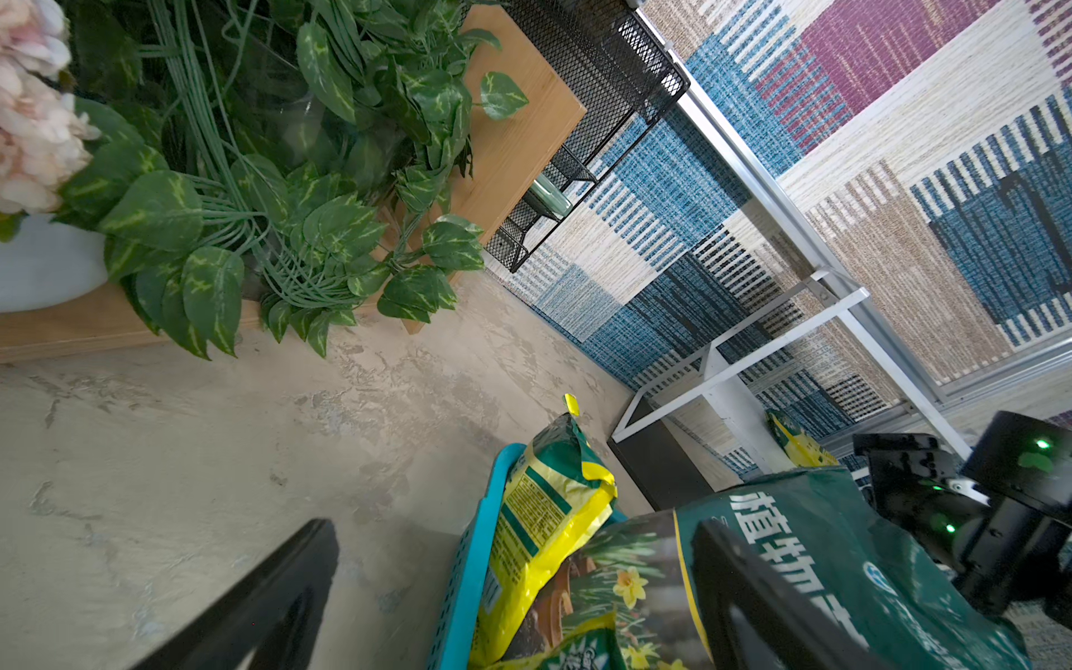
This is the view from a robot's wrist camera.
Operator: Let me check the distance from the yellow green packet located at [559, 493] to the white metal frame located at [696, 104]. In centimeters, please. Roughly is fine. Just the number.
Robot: 49
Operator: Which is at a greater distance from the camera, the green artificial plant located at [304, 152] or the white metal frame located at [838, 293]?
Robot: white metal frame
